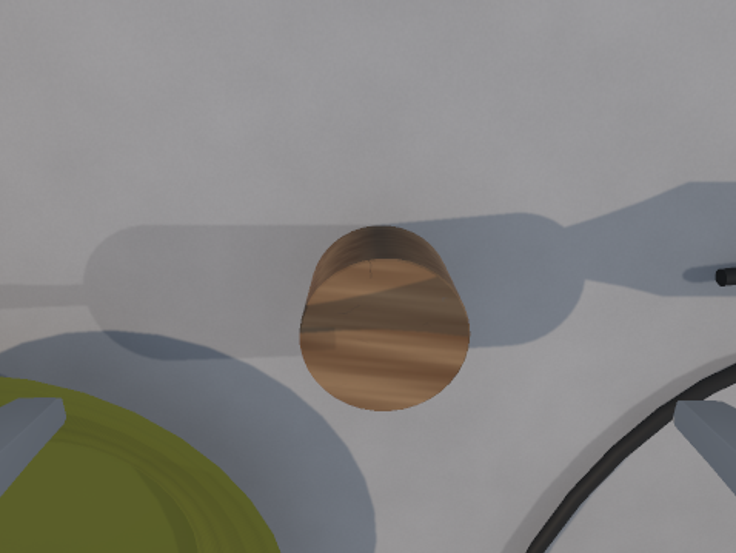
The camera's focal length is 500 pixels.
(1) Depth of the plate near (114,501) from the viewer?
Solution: 16.3 centimeters
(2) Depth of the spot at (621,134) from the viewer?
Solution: 12.8 centimeters
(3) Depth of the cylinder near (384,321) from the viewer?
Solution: 11.3 centimeters
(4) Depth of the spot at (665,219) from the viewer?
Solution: 13.6 centimeters
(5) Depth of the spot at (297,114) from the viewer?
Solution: 12.6 centimeters
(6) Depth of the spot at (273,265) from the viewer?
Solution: 13.9 centimeters
